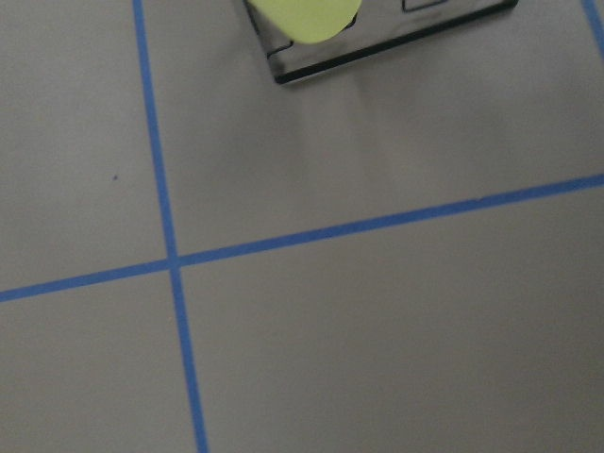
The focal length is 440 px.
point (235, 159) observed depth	0.40 meters
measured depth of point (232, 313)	0.38 meters
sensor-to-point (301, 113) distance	0.40 meters
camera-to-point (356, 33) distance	0.40 meters
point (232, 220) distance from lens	0.39 meters
